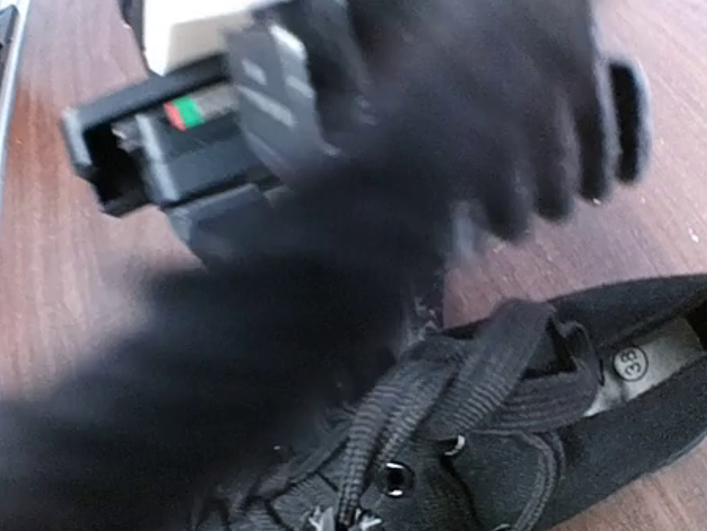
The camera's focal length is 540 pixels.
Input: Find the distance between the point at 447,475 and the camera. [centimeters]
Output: The point at 447,475 appears at a camera distance of 11.8 centimeters.
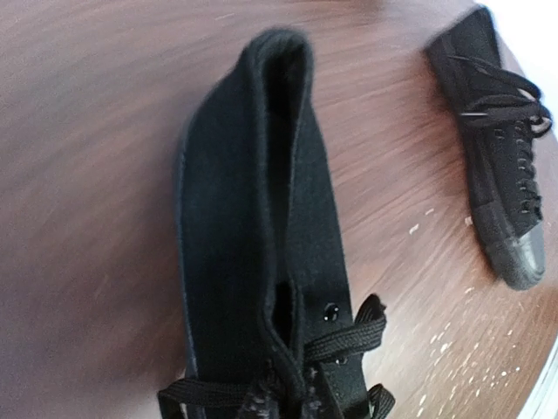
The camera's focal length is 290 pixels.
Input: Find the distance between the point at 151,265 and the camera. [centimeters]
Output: The point at 151,265 appears at a camera distance of 12.6 centimeters.
